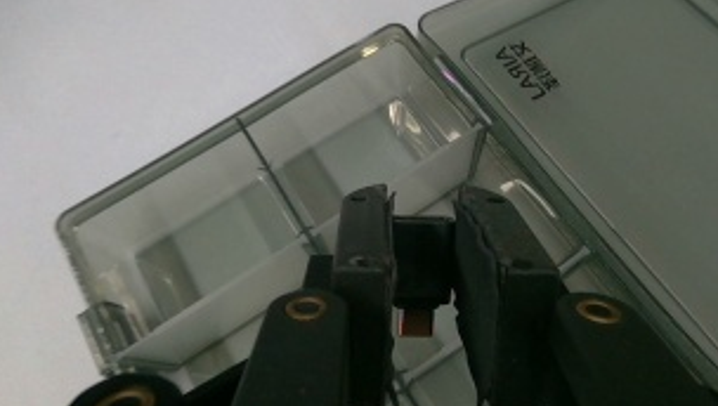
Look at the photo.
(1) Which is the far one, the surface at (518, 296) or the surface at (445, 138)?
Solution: The surface at (445, 138)
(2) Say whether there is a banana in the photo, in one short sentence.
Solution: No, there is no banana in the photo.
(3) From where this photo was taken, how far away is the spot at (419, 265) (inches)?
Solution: 3.3 inches
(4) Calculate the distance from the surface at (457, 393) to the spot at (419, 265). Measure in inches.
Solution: 4.1 inches
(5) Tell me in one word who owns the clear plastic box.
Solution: Unknown
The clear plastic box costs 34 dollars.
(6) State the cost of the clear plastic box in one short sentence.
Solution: The clear plastic box costs 34 dollars.
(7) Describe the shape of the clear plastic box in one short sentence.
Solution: The box is rectangular with rounded corners.
